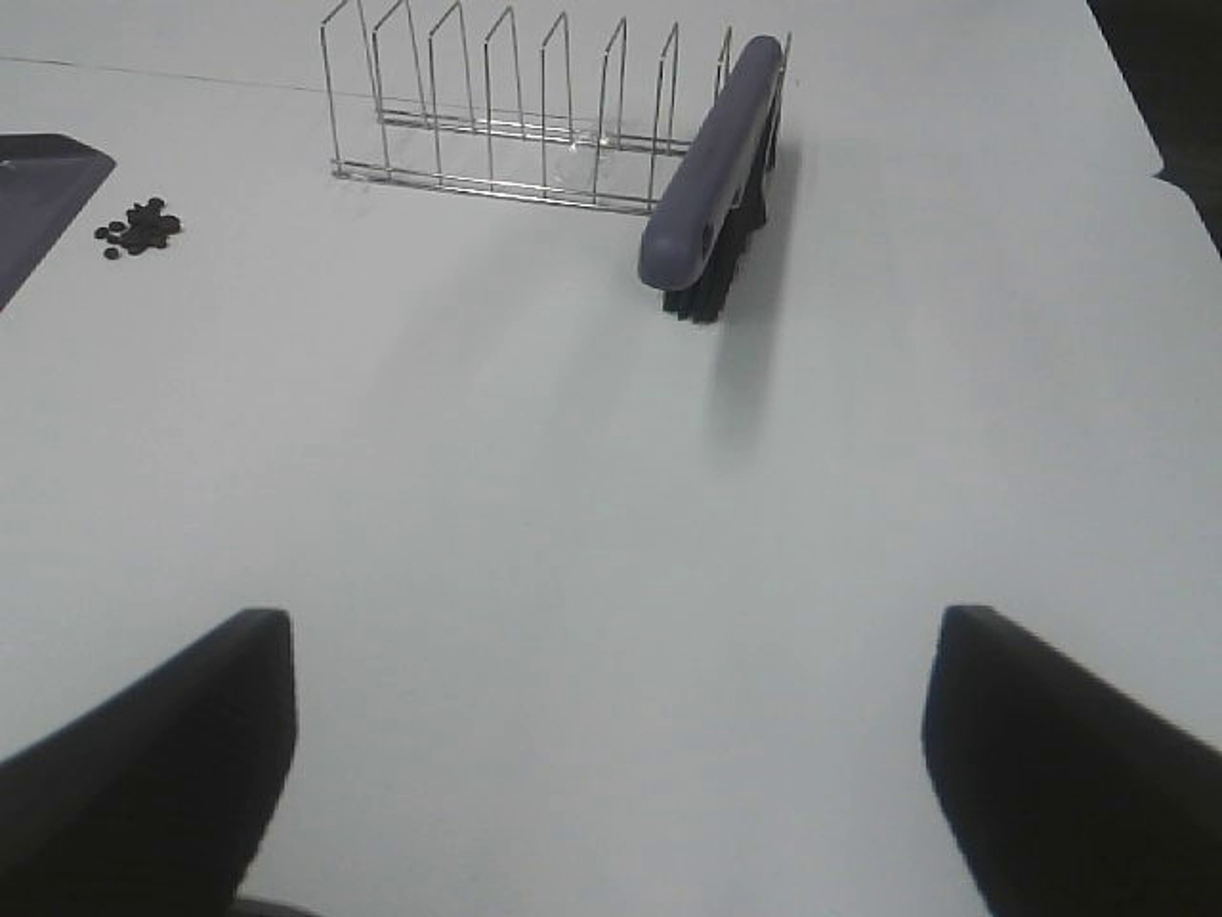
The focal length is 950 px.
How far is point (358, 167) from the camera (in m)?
0.660
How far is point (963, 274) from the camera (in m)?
0.600
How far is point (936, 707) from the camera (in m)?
0.119
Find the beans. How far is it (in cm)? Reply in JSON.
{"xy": [138, 228], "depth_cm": 59.8}
